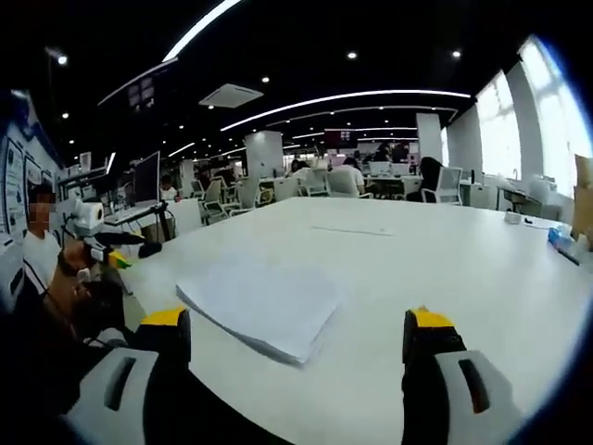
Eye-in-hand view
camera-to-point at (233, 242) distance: 61.4cm.
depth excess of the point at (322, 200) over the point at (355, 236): 61.2cm.
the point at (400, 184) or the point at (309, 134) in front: The point at (400, 184).
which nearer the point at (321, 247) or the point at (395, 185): The point at (321, 247).
